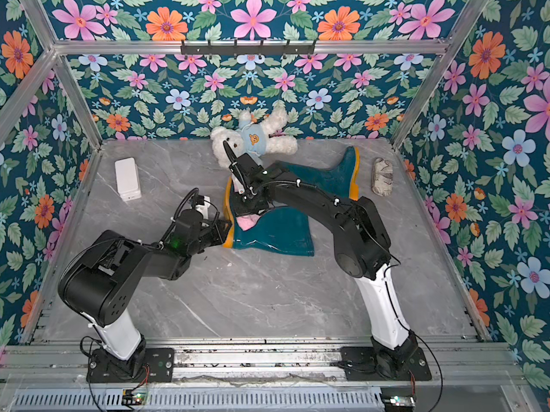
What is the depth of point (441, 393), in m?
0.685
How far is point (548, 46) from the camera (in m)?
0.674
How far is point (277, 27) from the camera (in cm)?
91.9
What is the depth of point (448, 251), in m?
0.989
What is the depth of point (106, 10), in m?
0.877
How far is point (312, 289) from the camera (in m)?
0.874
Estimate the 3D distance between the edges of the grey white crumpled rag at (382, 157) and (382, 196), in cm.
15.2
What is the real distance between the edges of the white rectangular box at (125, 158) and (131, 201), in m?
0.155
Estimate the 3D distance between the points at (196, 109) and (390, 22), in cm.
67.1
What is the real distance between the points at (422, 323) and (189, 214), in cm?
66.7
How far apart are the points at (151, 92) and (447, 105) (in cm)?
96.8
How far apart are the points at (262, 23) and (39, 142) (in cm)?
74.0
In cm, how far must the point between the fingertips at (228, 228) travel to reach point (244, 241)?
6.4
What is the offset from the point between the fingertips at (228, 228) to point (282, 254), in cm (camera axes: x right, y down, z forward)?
16.0, 7.8, -0.6
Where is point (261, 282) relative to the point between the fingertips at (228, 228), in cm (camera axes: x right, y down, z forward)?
9.2, 14.2, -5.9
